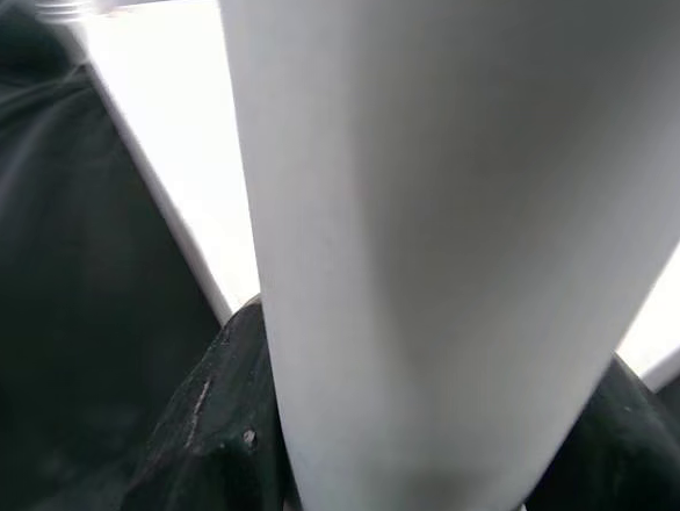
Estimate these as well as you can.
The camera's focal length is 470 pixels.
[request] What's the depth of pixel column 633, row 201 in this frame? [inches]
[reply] Approx. 1.8 inches
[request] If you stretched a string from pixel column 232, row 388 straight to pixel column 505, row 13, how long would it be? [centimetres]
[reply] Approx. 5.1 centimetres
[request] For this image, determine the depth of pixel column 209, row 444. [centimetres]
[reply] Approx. 5.6 centimetres
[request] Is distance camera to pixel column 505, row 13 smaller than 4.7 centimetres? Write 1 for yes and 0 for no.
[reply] 1
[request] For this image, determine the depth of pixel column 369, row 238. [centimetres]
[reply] Approx. 5.0 centimetres
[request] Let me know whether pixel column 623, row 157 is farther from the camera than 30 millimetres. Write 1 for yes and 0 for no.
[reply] 1
